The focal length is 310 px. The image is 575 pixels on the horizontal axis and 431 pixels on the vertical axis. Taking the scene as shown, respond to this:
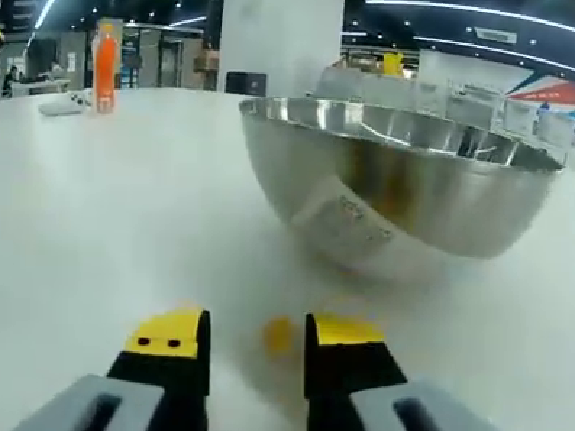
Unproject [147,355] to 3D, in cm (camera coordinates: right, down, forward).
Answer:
(-3.8, 4.2, 7.5)

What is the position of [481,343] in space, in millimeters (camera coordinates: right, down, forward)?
(109, 76, 135)

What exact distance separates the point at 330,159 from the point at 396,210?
0.093 feet

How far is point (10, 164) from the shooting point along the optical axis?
27.3cm

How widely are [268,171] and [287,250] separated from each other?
92 millimetres

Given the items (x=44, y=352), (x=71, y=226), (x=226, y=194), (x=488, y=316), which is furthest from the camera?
(x=226, y=194)

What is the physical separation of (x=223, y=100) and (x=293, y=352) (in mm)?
1130

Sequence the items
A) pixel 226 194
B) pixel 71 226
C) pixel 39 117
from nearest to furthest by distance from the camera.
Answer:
pixel 71 226
pixel 226 194
pixel 39 117

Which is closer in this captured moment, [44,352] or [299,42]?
[44,352]

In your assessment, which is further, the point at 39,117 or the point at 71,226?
the point at 39,117

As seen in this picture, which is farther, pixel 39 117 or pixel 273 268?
pixel 39 117

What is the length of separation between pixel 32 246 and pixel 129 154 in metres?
0.244

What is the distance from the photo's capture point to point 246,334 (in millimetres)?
140

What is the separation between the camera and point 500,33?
4.333 meters

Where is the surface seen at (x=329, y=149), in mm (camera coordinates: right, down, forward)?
(14, -22, 100)

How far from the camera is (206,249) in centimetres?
20.3

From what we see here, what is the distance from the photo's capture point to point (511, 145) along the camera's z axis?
0.173m

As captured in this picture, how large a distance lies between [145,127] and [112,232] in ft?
1.343

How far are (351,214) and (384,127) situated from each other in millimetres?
170

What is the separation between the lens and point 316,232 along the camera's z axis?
0.439 feet

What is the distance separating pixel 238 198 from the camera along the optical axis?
0.938 feet

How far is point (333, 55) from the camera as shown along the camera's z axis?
10.902 feet

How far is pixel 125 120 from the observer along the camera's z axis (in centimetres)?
57.9
